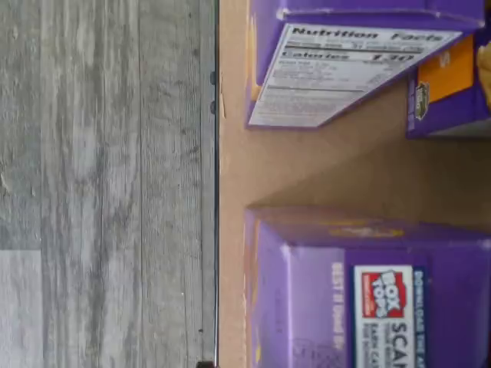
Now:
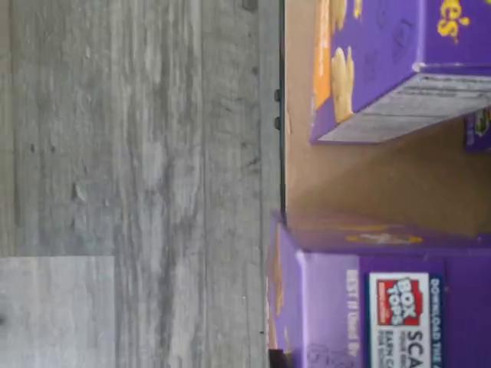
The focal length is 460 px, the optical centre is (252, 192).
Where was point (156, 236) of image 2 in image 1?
[88, 228]
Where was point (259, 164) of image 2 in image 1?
[199, 152]
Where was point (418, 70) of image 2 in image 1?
[282, 19]
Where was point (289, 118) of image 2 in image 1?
[223, 101]
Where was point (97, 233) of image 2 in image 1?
[23, 225]
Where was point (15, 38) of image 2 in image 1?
out of view
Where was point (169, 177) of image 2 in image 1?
[102, 165]
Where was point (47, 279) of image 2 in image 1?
out of view
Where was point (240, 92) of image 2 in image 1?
[180, 75]
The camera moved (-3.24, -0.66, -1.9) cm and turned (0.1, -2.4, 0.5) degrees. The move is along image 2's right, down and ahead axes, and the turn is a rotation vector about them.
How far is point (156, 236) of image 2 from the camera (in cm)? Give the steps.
Match in image 1: (88, 228)
Lens distortion: small
Corrected for the turn = (88, 228) rotated by (-0.1, 2.4, -0.5) degrees = (110, 230)
Disparity in x = 110 − 156 = -46 px
Pixels from centre = 110 − 252 = -142 px
Depth = (focal length × move right − pixels from centre × move ahead) / disparity = (460 × (-3.24) − (-142) × (-1.9)) / (-46) = (-1490.4 − 269.8) / (-46) = -1760.2 / (-46) = 38.3 cm
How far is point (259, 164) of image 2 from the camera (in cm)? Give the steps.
Match in image 1: (199, 152)
Lens distortion: small
Corrected for the turn = (199, 152) rotated by (-0.1, 2.4, -0.5) degrees = (218, 153)
Disparity in x = 218 − 259 = -41 px
Pixels from centre = 218 − 252 = -34 px
Depth = (focal length × move right − pixels from centre × move ahead) / disparity = (460 × (-3.24) − (-34) × (-1.9)) / (-41) = (-1490.4 − 64.6) / (-41) = -1555 / (-41) = 37.9 cm
